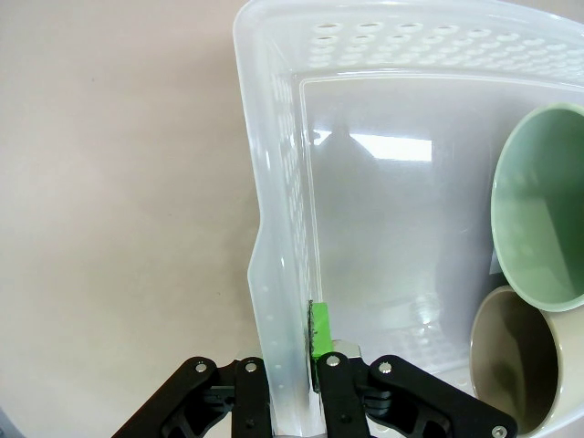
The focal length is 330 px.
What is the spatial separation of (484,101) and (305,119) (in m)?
0.092

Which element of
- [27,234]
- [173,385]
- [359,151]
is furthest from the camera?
[27,234]

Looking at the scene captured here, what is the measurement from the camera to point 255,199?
0.168 metres

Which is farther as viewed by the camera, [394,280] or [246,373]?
[394,280]

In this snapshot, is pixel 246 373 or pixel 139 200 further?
pixel 139 200

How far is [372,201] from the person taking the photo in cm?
16.5

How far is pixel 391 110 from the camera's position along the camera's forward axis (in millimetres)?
144

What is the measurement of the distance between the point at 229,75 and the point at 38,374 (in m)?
0.329

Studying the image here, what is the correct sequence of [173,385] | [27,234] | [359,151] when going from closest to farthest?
[173,385], [359,151], [27,234]

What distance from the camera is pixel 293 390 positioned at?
0.339 feet

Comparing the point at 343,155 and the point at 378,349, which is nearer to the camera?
the point at 343,155

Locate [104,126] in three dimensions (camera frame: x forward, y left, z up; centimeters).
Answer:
(15.8, 10.4, 5.4)

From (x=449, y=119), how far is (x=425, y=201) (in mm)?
44

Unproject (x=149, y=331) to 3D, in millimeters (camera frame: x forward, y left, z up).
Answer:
(201, 96, -72)

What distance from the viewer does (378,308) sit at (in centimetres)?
18.5

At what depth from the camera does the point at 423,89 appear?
139 millimetres

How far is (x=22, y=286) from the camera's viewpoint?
0.202 meters

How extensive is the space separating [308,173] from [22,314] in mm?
269

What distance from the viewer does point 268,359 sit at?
10.0 cm

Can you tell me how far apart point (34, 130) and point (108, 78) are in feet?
0.226

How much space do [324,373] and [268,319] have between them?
24mm

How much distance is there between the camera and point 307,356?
11.7 centimetres

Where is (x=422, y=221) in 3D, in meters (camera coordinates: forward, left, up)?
(0.168, -0.070, 0.001)
